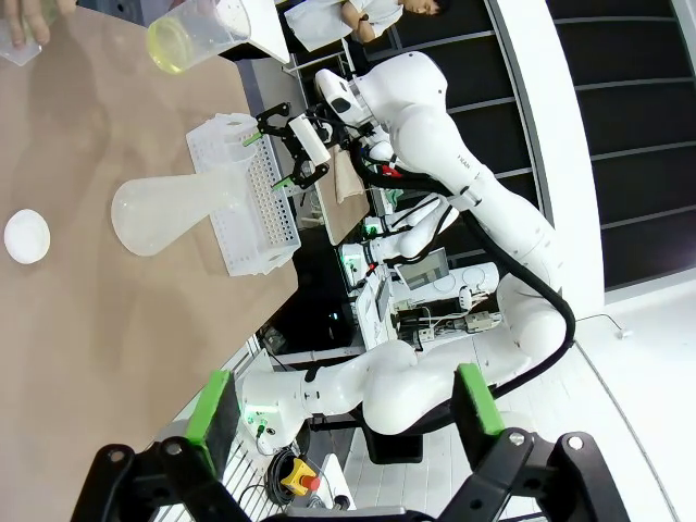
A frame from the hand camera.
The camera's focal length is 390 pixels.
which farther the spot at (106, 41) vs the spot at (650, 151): the spot at (650, 151)
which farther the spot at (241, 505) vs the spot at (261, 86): the spot at (261, 86)
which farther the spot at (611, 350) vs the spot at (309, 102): the spot at (309, 102)
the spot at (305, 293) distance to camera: 210 centimeters
